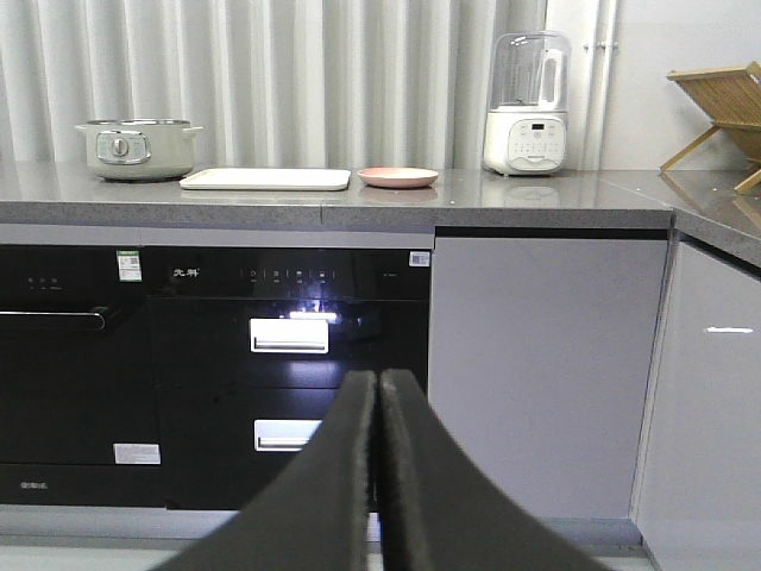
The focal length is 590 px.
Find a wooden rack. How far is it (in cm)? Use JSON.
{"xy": [728, 92], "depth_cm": 141.7}
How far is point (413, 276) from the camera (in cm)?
119.8
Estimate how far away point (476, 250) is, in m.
1.170
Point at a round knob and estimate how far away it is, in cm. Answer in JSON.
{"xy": [120, 148], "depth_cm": 133.2}
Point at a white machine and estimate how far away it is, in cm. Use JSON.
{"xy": [524, 137], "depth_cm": 151.4}
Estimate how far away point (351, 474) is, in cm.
7.9
